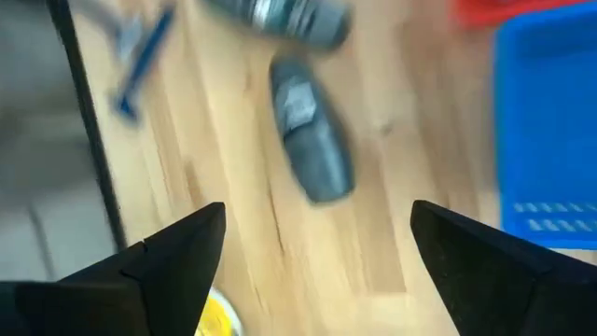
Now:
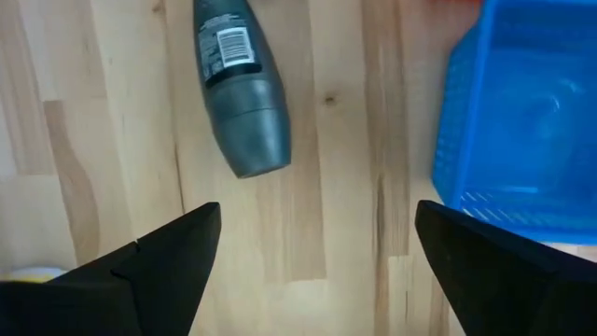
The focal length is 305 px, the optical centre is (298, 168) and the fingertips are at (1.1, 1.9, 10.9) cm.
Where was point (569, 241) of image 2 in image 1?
out of view
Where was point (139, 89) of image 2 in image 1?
[241, 148]
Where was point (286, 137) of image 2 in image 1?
[348, 169]
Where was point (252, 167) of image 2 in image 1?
[322, 197]
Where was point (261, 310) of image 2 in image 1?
[351, 321]
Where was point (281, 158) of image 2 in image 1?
[344, 186]
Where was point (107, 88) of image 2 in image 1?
[221, 151]
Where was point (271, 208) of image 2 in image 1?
[348, 230]
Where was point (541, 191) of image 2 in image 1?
out of view
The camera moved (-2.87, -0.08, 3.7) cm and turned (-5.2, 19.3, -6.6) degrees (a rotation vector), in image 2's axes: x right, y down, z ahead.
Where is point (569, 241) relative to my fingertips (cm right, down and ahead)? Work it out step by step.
Same point in image 1: out of view, so can't triangulate
Estimated depth ≈ 15.1 cm
Right of the camera ≈ 13.6 cm
Down from the camera ≈ 3.6 cm
Offset = (right, down, depth) - fingertips = (13.6, 3.6, 15.1) - (1.1, 1.9, 10.9) = (12.5, 1.7, 4.2) cm
Would the fingertips close on that exact spot? no
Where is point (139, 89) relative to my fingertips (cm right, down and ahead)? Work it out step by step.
Same point in image 1: (241, 148)
Lens distortion: small, but the point shifts too little to triangulate reliably
Estimated depth ≈ 19.4 cm
Right of the camera = (x - centre x) × depth / focal length = (139 - 298) × 19.4 / 305 = -10.1 cm
Down from the camera = (y - centre y) × depth / focal length = (89 - 168) × 19.4 / 305 = -5.0 cm
Offset = (right, down, depth) - fingertips = (-10.1, -5.0, 19.4) - (1.1, 1.9, 10.9) = (-11.2, -6.9, 8.5) cm
Would the fingertips close on that exact spot? no
